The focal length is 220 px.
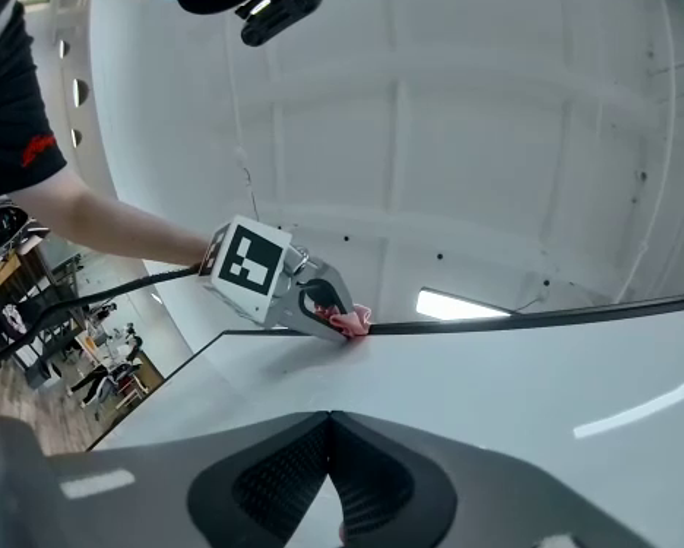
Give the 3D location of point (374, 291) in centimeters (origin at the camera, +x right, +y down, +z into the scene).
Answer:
(40.6, 21.2, 270.0)

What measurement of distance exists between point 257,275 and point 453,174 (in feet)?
7.048

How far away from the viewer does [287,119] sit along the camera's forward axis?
232.8 cm

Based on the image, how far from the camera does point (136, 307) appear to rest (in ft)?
20.072

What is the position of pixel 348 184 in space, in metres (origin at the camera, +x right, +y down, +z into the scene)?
(0.076, -0.970, 2.351)

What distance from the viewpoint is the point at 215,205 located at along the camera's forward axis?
3.312m

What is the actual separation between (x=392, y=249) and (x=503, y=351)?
229.4 centimetres

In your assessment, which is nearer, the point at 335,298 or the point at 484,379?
the point at 484,379

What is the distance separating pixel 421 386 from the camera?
0.527 feet

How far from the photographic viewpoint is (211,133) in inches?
110.54

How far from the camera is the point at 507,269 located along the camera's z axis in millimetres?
1859

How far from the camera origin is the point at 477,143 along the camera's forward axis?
5.334ft

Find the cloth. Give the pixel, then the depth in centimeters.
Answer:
(350, 320), 27.8 centimeters

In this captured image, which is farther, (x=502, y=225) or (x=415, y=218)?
(x=415, y=218)

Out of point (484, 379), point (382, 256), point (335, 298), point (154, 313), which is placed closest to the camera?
point (484, 379)

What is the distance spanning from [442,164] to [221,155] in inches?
120.39

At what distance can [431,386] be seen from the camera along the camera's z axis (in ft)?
0.512

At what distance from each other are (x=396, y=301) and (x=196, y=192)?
338.1 centimetres
